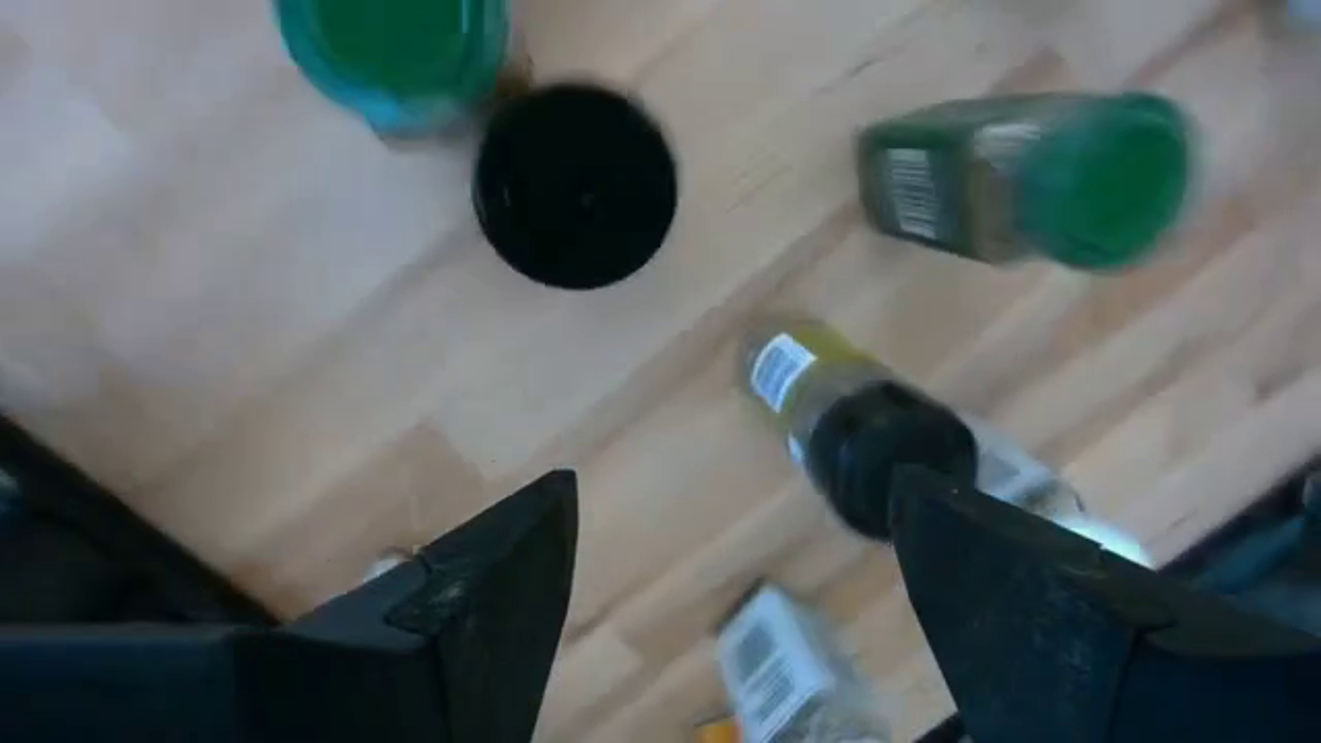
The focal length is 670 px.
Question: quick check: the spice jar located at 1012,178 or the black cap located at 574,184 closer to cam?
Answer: The black cap.

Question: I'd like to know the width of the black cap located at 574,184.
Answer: Approximately 4.3 cm.

